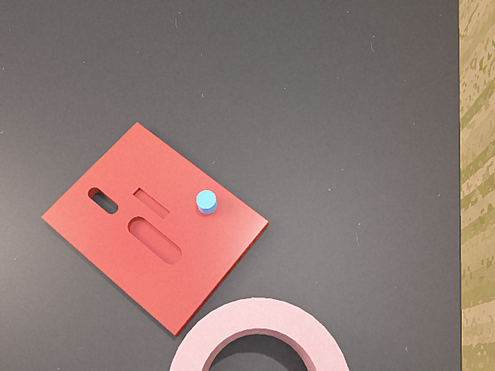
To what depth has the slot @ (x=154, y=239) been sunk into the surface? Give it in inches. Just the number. 0.3
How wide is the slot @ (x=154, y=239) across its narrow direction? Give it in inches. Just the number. 0.6
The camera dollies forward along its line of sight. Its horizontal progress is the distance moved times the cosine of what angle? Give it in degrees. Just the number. 68
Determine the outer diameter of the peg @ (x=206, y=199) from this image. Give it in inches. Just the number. 0.6
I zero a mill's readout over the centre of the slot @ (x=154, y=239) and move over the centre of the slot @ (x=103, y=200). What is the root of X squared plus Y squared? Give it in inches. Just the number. 2.1
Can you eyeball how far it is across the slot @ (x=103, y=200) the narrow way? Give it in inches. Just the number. 0.4
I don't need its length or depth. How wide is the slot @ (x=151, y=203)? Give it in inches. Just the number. 0.3
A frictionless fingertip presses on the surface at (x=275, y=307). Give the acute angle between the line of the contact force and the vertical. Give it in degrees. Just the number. 0
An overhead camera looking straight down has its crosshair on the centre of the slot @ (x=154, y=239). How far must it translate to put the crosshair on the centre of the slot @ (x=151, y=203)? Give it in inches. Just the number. 1.2
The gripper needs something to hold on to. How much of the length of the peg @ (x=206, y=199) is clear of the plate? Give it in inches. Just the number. 0.5
